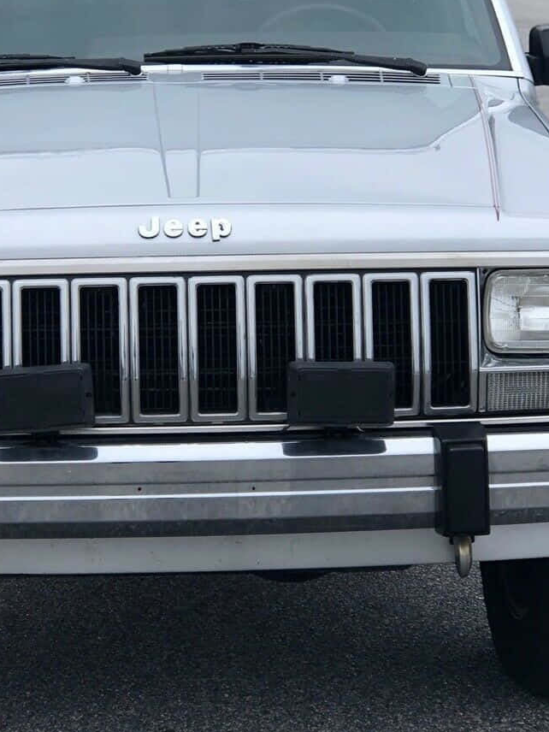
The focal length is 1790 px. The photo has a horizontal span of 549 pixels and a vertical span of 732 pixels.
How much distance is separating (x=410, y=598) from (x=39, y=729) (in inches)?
46.0

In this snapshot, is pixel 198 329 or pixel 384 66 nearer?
pixel 198 329

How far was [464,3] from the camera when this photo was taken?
16.1ft

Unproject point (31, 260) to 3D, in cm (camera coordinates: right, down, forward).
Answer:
(-46, -20, 336)

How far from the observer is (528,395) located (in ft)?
11.4

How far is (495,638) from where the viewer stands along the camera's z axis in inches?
163

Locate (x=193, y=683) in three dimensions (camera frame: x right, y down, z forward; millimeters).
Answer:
(-185, 723, 4119)

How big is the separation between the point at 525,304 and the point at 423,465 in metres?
0.39

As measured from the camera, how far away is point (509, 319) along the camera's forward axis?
3.48 m

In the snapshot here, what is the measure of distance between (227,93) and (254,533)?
135 centimetres

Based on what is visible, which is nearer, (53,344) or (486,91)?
(53,344)

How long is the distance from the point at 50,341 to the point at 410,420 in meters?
0.71

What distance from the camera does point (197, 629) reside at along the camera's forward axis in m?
4.46

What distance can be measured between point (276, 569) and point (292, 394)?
1.15 feet

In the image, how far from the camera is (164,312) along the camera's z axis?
3.41m

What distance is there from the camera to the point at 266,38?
4.77 meters

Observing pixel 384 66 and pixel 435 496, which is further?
pixel 384 66

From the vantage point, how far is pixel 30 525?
131 inches

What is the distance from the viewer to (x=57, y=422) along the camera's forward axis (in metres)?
3.34

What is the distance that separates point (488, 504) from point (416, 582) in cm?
142

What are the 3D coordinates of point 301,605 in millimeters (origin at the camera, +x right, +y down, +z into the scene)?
(69, 613, 4645)
